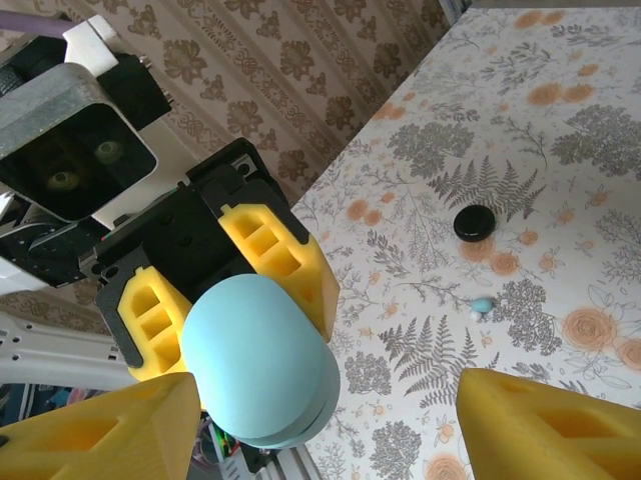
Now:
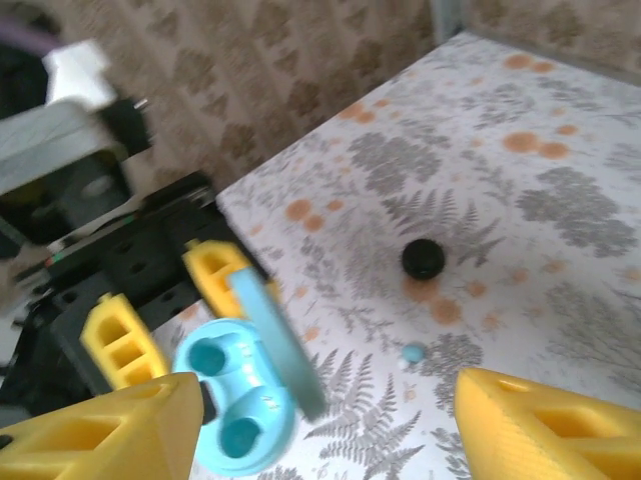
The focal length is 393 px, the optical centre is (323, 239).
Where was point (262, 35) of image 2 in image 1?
[291, 70]
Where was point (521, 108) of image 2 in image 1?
[539, 63]
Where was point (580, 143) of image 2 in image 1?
[603, 79]
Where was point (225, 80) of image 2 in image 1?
[270, 117]
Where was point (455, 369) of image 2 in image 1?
[522, 311]
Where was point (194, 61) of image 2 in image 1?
[242, 109]
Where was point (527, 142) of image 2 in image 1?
[551, 93]
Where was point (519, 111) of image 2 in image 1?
[537, 66]
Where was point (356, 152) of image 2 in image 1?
[395, 146]
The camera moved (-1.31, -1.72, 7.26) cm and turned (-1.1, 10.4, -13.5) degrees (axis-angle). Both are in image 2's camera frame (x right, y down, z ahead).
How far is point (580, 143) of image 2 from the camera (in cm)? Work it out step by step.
Match in image 1: (603, 79)
Lens distortion: small
With the camera's turn undone = (603, 79) rotated by (1.1, -10.4, 13.5) degrees = (535, 143)
Parallax in x = 535 - 580 = -45 px
Pixels from centre = 535 - 323 = 212 px
Depth = (focal length · move right - pixels from centre · move ahead) / parallax = (393 · (-1.31) - 212 · 7.26) / (-45) = (-514.83 - 1539.12) / (-45) = -2053.95 / (-45) = 45.6 cm
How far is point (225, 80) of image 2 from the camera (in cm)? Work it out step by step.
Match in image 1: (270, 117)
Lens distortion: small
With the camera's turn undone = (270, 117) rotated by (1.1, -10.4, 13.5) degrees = (228, 86)
Parallax in y = 86 - 80 = 6 px, too small to triangulate
Depth by eye ≈ 62.6 cm
